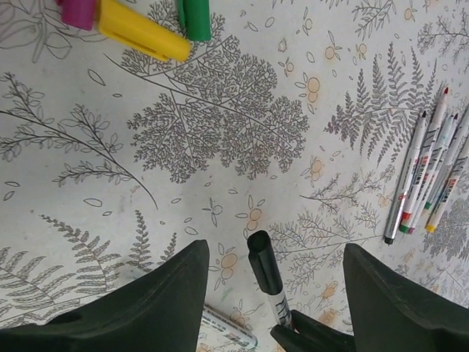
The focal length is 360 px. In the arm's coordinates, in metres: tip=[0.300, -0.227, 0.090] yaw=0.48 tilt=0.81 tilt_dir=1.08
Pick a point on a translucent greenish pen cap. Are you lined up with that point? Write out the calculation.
Translucent greenish pen cap: pixel (194, 25)
Going straight down, the gripper lands at: (184, 188)
Offset right in the picture ~ 0.010 m
Offset up in the picture ~ 0.085 m
Picture right, in the arm's axes = (cos(yaw), sin(yaw)) = (cos(0.48), sin(0.48)) = (0.887, 0.462)
Picture up, in the arm's axes = (-sin(yaw), cos(yaw)) = (-0.462, 0.887)
Move = offset right * picture right + offset up * picture up = 0.010 * (0.887, 0.462) + 0.085 * (-0.462, 0.887) = (-0.030, 0.080) m
Target = tip + move = (0.300, -0.227) + (-0.030, 0.080) = (0.270, -0.147) m
Length of the move = sqrt((-0.030)**2 + 0.080**2) = 0.085 m
Lined up (within 0.02 m)? 0.085 >= 0.02, so no
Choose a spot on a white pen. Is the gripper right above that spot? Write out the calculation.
White pen: pixel (420, 129)
Going straight down, the gripper lands at: (184, 188)
Offset right in the picture ~ 0.234 m
Offset up in the picture ~ -0.001 m
Picture right, in the arm's axes = (cos(yaw), sin(yaw)) = (cos(0.48), sin(0.48)) = (0.887, 0.462)
Picture up, in the arm's axes = (-sin(yaw), cos(yaw)) = (-0.462, 0.887)
Move = offset right * picture right + offset up * picture up = 0.234 * (0.887, 0.462) + (-0.001) * (-0.462, 0.887) = (0.208, 0.107) m
Target = tip + move = (0.300, -0.227) + (0.208, 0.107) = (0.508, -0.120) m
Length of the move = sqrt(0.208**2 + 0.107**2) = 0.234 m
Lined up (within 0.02 m)? 0.234 >= 0.02, so no
